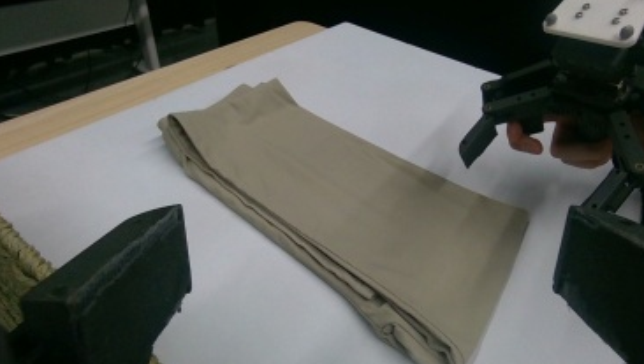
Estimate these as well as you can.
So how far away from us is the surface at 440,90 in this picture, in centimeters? 53.3 cm.
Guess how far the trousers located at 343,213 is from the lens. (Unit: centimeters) 32.8 cm.
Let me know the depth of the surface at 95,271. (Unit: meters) 0.060 m.
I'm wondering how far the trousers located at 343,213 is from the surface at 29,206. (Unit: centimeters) 25.8 cm.
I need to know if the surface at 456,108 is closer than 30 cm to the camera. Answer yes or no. No.
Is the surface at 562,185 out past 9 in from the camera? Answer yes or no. Yes.
